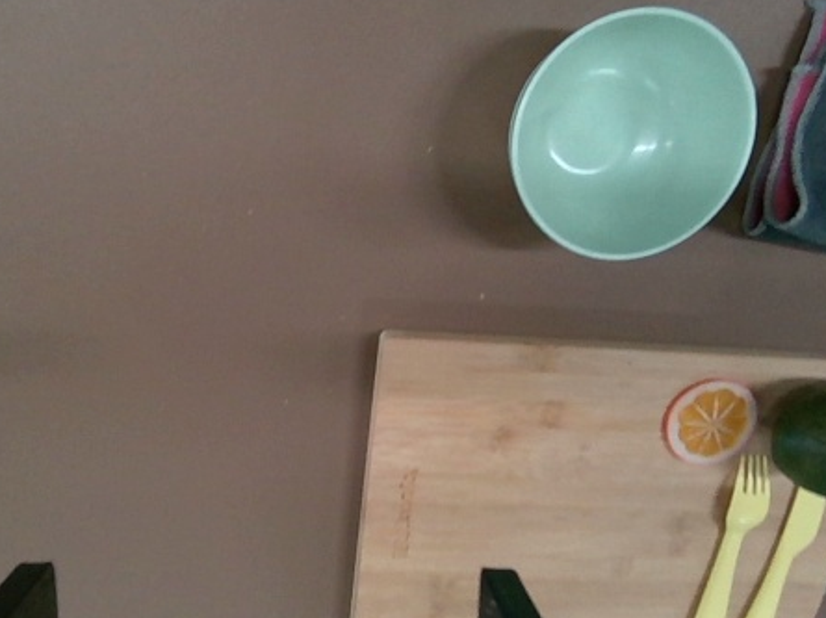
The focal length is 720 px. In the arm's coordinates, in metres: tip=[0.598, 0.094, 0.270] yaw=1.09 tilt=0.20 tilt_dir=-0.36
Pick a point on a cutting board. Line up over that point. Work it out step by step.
Cutting board: pixel (516, 455)
Going straight down, the gripper lands at: (286, 281)
Error right in the picture ~ 0.141 m
Error up in the picture ~ -0.113 m
Picture right, in the arm's axes = (cos(yaw), sin(yaw)) = (cos(1.09), sin(1.09)) = (0.462, 0.887)
Picture up, in the arm's axes = (-sin(yaw), cos(yaw)) = (-0.887, 0.462)
Move = error right * picture right + error up * picture up = 0.141 * (0.462, 0.887) + (-0.113) * (-0.887, 0.462) = (0.165, 0.073) m
New position = tip + move = (0.598, 0.094) + (0.165, 0.073) = (0.763, 0.167) m
Distance to move = sqrt(0.165**2 + 0.073**2) = 0.180 m
Lined up already (within 0.02 m)? 0.180 >= 0.02, so no
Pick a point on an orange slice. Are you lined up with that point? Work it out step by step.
Orange slice: pixel (711, 418)
Going straight down, the gripper lands at: (286, 281)
Error right in the picture ~ 0.259 m
Error up in the picture ~ -0.087 m
Picture right, in the arm's axes = (cos(yaw), sin(yaw)) = (cos(1.09), sin(1.09)) = (0.462, 0.887)
Picture up, in the arm's axes = (-sin(yaw), cos(yaw)) = (-0.887, 0.462)
Move = error right * picture right + error up * picture up = 0.259 * (0.462, 0.887) + (-0.087) * (-0.887, 0.462) = (0.197, 0.190) m
New position = tip + move = (0.598, 0.094) + (0.197, 0.190) = (0.795, 0.284) m
Distance to move = sqrt(0.197**2 + 0.190**2) = 0.274 m
Lined up (within 0.02 m)? 0.274 >= 0.02, so no
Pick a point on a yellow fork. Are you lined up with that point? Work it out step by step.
Yellow fork: pixel (752, 483)
Going straight down, the gripper lands at: (286, 281)
Error right in the picture ~ 0.292 m
Error up in the picture ~ -0.133 m
Picture right, in the arm's axes = (cos(yaw), sin(yaw)) = (cos(1.09), sin(1.09)) = (0.462, 0.887)
Picture up, in the arm's axes = (-sin(yaw), cos(yaw)) = (-0.887, 0.462)
Move = error right * picture right + error up * picture up = 0.292 * (0.462, 0.887) + (-0.133) * (-0.887, 0.462) = (0.253, 0.198) m
New position = tip + move = (0.598, 0.094) + (0.253, 0.198) = (0.851, 0.292) m
Distance to move = sqrt(0.253**2 + 0.198**2) = 0.321 m
Lined up (within 0.02 m)? 0.321 >= 0.02, so no
